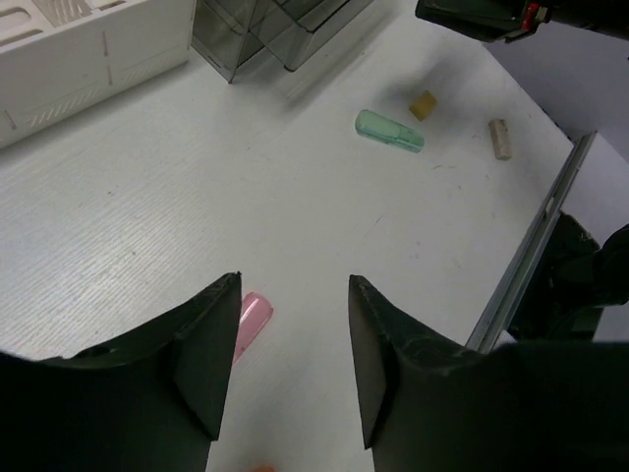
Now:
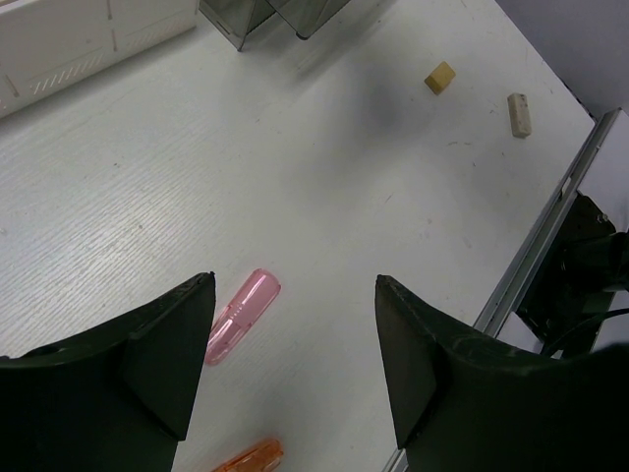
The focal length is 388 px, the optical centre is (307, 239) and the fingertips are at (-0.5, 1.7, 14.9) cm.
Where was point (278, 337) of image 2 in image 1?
[271, 361]
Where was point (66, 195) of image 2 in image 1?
[60, 223]
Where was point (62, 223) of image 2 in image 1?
[56, 251]
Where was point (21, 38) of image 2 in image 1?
[20, 75]
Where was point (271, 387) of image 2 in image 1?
[265, 412]
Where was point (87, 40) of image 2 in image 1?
[84, 76]
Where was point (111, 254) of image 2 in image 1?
[104, 280]
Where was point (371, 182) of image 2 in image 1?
[361, 204]
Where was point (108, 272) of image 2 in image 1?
[101, 299]
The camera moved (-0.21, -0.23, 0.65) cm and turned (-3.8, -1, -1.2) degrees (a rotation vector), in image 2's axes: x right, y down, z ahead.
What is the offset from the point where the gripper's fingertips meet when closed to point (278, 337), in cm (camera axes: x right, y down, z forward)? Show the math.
Same point in image 1: (271, 361)
Lens distortion: small
With the camera's turn undone = (271, 361) rotated by (3.8, 1, 1.2) degrees = (276, 332)
Shift in y = 332 - 337 = -5 px, too small to triangulate
Depth ≈ 32.6 cm
Right of the camera = (x - centre x) * depth / focal length = (278 - 307) * 32.6 / 388 = -2.4 cm
Down from the camera = (y - centre y) * depth / focal length = (337 - 239) * 32.6 / 388 = 8.2 cm
Offset = (right, down, depth) - fingertips = (-2.4, 8.2, 32.6) - (-0.5, 1.7, 14.9) = (-1.9, 6.5, 17.7) cm
Would the fingertips close on that exact spot? no
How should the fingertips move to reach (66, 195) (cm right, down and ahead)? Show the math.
Same point in image 1: (60, 223)
Lens distortion: small
With the camera's turn undone = (60, 223) rotated by (3.8, 1, 1.2) degrees = (69, 192)
Shift in x = 69 - 66 = 3 px, too small to triangulate
Depth ≈ 29.0 cm
Right of the camera ≈ -18.3 cm
Down from the camera ≈ -3.4 cm
Offset = (right, down, depth) - fingertips = (-18.3, -3.4, 29.0) - (-0.5, 1.7, 14.9) = (-17.8, -5.1, 14.1) cm
Would the fingertips close on that exact spot? no
